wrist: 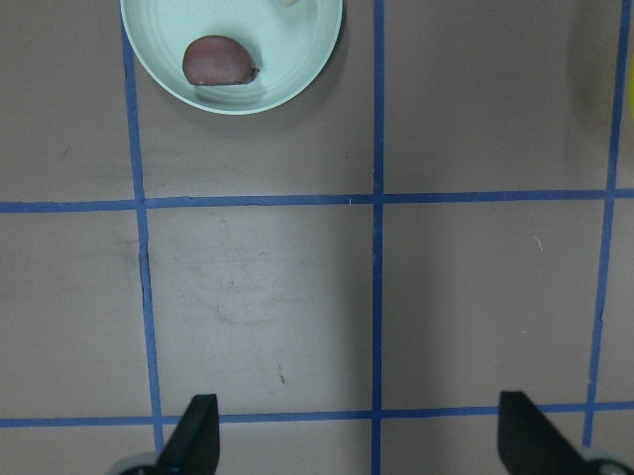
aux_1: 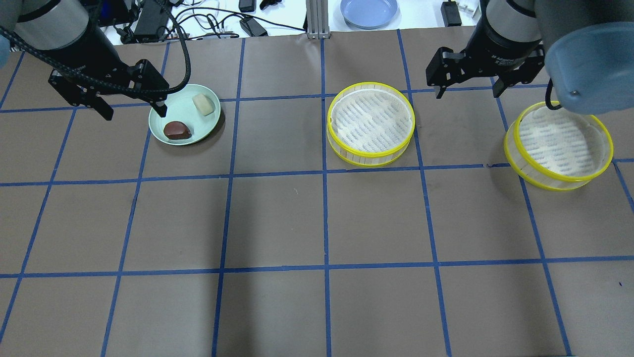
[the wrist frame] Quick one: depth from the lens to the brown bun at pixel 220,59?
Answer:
Looks like 15.9 inches.
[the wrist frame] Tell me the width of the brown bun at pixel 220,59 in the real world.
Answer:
About 1.6 inches, judging by the image.
